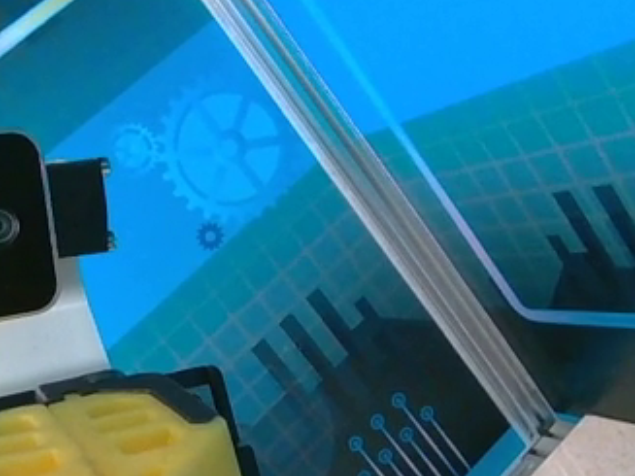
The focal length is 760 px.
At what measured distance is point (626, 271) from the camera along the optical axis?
70.2 centimetres

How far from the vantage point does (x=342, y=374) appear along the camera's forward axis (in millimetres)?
872

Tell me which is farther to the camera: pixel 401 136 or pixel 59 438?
pixel 401 136

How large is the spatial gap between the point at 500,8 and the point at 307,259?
0.342 metres

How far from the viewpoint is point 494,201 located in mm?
772

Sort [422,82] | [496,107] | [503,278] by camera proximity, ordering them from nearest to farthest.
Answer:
1. [496,107]
2. [422,82]
3. [503,278]

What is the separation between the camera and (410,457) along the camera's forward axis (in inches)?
35.69

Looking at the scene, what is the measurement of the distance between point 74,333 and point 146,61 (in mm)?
652

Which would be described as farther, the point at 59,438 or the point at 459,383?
the point at 459,383

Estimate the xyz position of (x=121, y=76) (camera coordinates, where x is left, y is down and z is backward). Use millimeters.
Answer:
(199, -163, -770)

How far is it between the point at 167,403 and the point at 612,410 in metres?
0.816

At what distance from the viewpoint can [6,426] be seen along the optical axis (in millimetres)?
136

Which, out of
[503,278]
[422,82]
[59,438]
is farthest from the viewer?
[503,278]

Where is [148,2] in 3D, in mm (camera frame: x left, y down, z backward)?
(173, -239, -786)

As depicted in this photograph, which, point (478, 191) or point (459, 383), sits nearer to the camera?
point (478, 191)

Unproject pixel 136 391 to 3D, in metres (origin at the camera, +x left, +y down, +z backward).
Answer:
(0.037, 0.031, -0.151)

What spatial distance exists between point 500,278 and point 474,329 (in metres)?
0.093

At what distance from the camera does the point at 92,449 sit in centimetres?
11.8

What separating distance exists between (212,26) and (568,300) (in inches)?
17.93

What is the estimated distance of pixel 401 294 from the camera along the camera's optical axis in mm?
907

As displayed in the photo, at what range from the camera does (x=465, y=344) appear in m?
0.925

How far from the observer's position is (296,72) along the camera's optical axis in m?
0.832

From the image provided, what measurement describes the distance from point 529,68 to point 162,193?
36.5 centimetres
